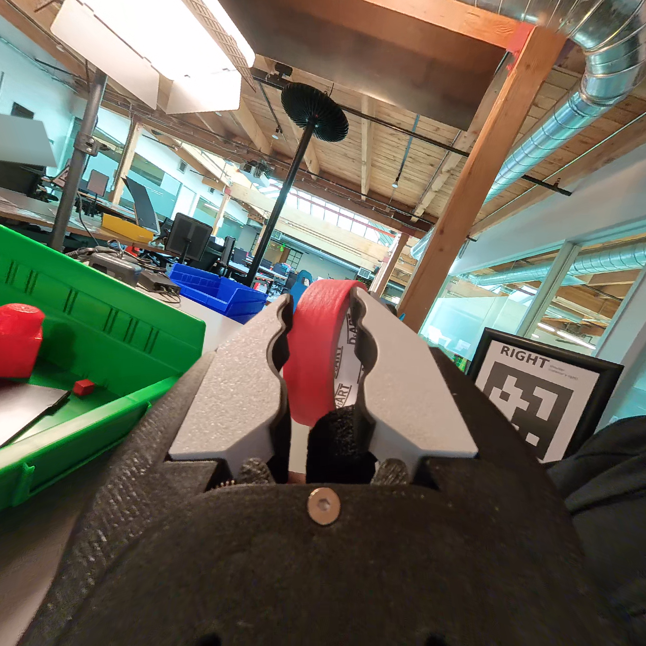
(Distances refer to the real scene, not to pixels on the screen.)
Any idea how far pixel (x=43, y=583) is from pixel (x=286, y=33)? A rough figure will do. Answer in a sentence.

From pixel (x=43, y=583) to pixel (x=286, y=33) it is 3.08 meters.

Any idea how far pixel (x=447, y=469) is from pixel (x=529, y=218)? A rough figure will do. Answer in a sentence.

From pixel (x=447, y=469) to pixel (x=529, y=218) it is 4.54 meters.

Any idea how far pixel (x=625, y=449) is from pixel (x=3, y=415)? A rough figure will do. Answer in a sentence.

From pixel (x=625, y=449) to pixel (x=3, y=415) it is 0.56 meters.

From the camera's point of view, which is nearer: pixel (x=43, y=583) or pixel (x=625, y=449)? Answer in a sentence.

Of pixel (x=43, y=583) and pixel (x=625, y=449), the shallower in depth is pixel (x=43, y=583).

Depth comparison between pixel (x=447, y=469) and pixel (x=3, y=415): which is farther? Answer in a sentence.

From the camera's viewpoint, the farther of pixel (x=447, y=469) and pixel (x=3, y=415) is pixel (x=3, y=415).

